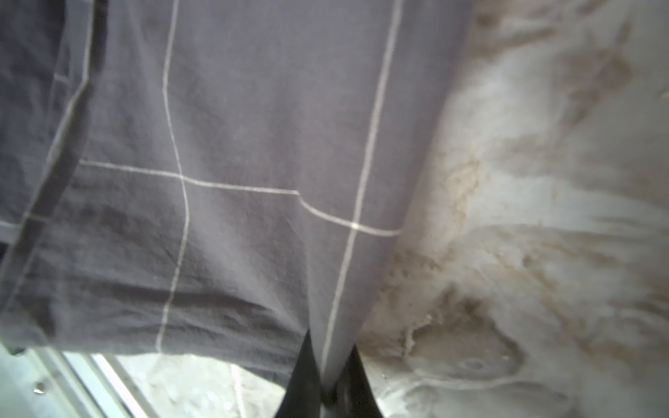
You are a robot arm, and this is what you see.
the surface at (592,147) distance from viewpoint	67 mm
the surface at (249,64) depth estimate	76 mm
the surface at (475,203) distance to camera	78 mm
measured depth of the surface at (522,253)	76 mm
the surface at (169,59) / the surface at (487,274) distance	132 mm
